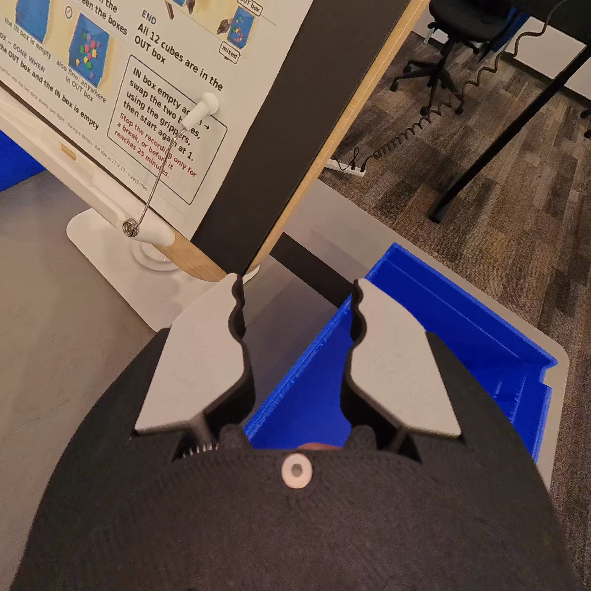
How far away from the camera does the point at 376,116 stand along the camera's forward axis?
1996mm

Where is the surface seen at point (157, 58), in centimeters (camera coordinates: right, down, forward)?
(-8.3, -14.4, 15.2)

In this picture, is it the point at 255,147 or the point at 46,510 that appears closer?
the point at 46,510

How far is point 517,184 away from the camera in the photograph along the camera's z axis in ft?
6.452

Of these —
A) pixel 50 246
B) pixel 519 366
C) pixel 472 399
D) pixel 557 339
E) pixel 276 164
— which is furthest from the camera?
pixel 557 339

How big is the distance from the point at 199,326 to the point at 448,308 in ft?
1.003

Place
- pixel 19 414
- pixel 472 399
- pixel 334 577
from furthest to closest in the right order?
pixel 19 414, pixel 472 399, pixel 334 577

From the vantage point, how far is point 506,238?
1690 mm

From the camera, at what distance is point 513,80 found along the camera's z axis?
2741 mm

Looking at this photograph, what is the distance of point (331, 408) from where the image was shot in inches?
12.04

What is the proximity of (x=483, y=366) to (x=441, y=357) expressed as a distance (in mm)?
326

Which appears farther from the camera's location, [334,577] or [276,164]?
[276,164]

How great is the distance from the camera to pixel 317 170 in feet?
0.465

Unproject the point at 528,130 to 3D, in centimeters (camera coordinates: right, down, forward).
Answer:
(218.4, -155.5, 235.4)

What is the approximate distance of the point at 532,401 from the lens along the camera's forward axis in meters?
0.256

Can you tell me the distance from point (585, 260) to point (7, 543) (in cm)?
275.4

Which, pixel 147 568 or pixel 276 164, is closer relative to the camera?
pixel 147 568

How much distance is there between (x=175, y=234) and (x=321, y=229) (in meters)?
0.277

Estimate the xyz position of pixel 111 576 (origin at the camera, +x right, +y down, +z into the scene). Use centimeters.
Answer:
(-2.8, 4.2, 3.9)

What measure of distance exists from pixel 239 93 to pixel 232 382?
0.156 metres

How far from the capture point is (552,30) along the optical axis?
256.6 centimetres

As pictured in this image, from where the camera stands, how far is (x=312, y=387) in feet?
1.023
